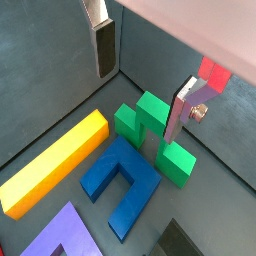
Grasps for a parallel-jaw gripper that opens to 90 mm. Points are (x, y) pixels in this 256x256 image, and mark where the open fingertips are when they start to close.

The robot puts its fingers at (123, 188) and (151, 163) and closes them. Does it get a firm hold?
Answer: No

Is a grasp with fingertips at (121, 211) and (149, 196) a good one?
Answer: No

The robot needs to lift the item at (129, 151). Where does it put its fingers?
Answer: [[124, 189], [147, 218]]

